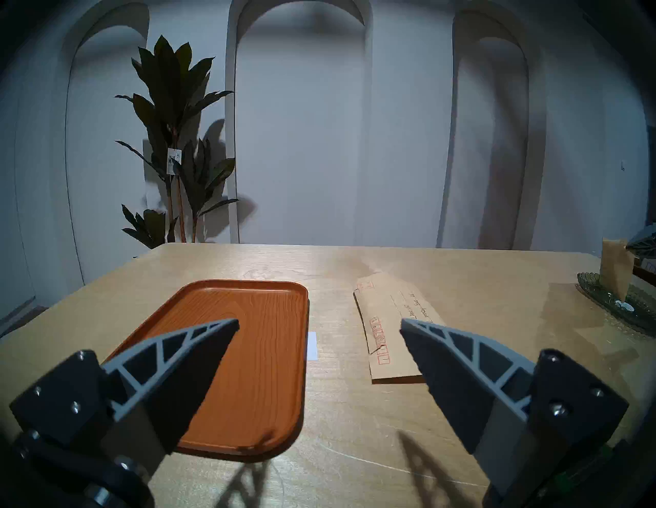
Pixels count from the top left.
distance from camera to the spot at pixel (444, 364) (cm)? A rough figure will do. -> 8 cm
Distance of the spot at pixel (93, 136) from the lens (cm)? A rough figure will do. -> 134 cm
Give me the depth of the spot at pixel (104, 230). Measure in cm. A rough figure will do. -> 152 cm
Please determine how far apart the spot at pixel (401, 483) and the spot at pixel (93, 136) are. Measure in cm. A rough figure will do. -> 218 cm
Is the spot at pixel (320, 103) farther from the camera than the spot at pixel (401, 483), or is it the other way around? -> The spot at pixel (320, 103)
Work out how far the spot at pixel (369, 87) is from the camera's viewpoint. Measure in cm. A rough figure will do. -> 134 cm
How far does the camera sit from the spot at pixel (414, 143) (cm)? A rough figure will do. -> 139 cm
Find the real distance, not the image one, between the spot at pixel (104, 230) and the spot at pixel (320, 103). Measure in cm. A rough figure will do. -> 168 cm
